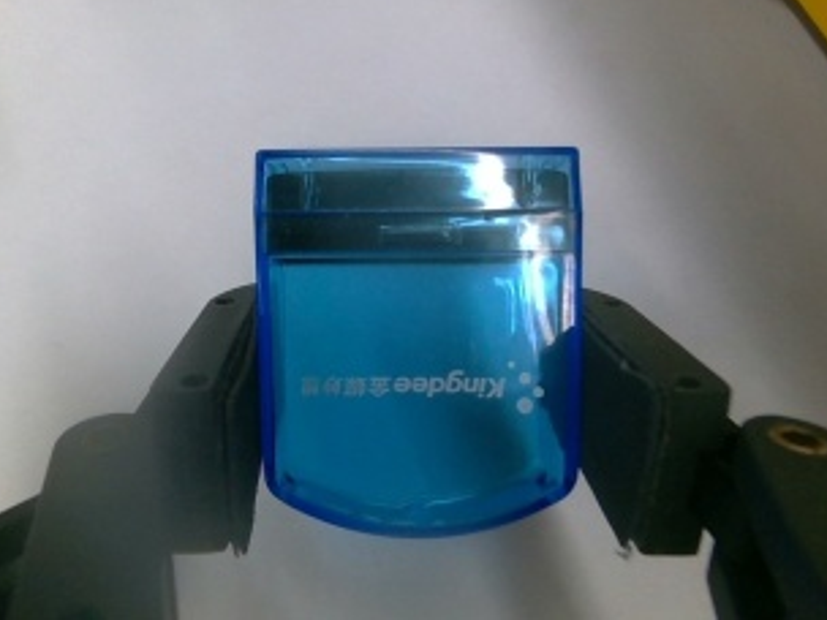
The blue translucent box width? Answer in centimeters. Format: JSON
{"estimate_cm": 4.2}
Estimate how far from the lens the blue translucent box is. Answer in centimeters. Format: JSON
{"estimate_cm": 7.7}
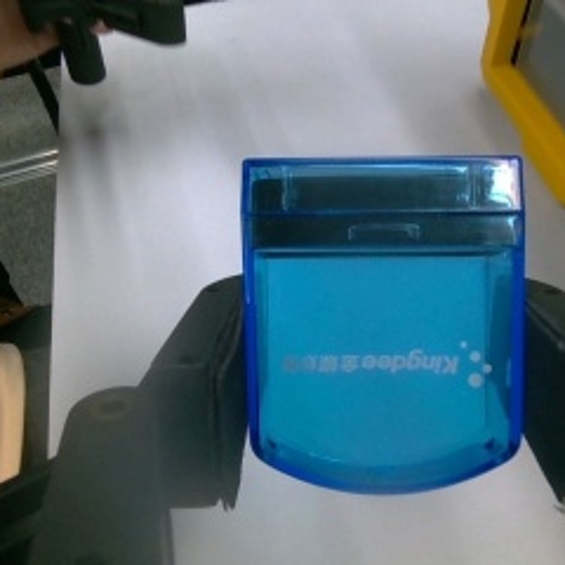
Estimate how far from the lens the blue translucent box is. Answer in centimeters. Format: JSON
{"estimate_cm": 7.6}
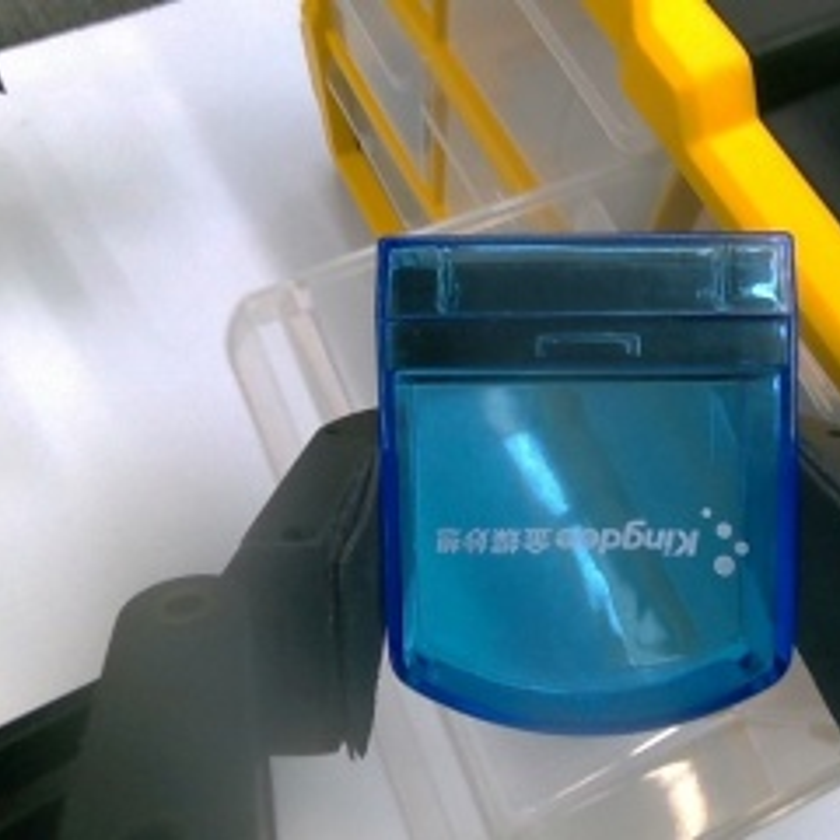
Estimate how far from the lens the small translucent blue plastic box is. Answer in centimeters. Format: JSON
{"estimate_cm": 7.8}
